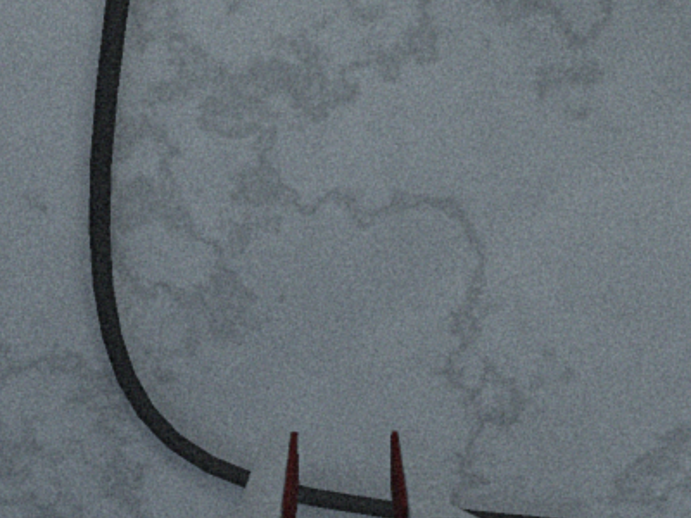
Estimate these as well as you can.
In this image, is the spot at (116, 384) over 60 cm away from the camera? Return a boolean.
False
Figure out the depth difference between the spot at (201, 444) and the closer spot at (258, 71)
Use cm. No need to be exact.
About 4 cm.
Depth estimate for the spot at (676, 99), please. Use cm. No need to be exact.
About 22 cm.
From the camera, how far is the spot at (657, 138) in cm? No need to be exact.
About 23 cm.
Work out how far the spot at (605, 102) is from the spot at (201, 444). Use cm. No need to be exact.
About 19 cm.
